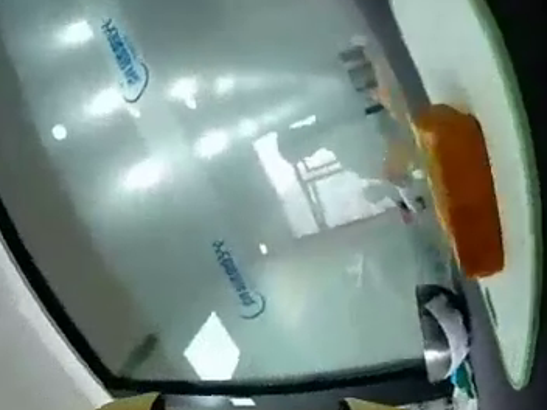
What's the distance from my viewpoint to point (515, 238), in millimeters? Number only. 148
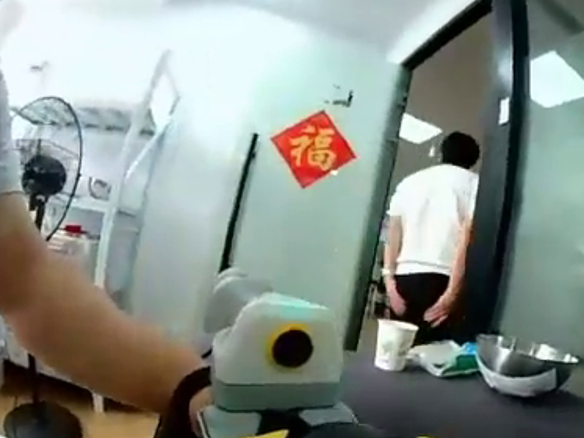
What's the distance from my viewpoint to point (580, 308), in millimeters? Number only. 489
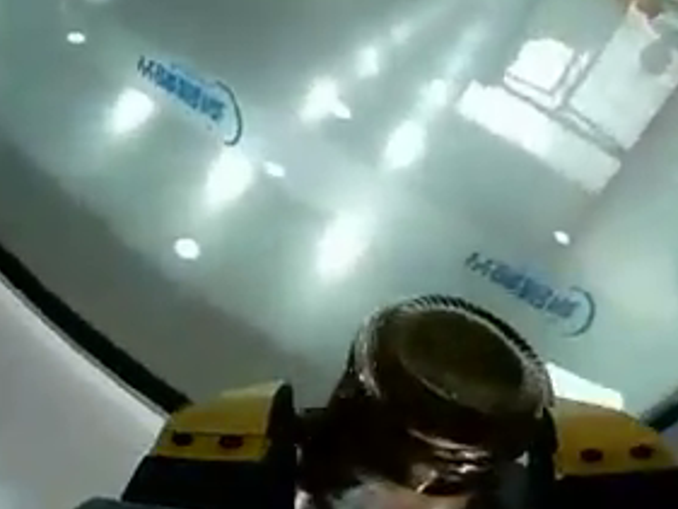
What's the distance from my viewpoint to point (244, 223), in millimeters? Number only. 934
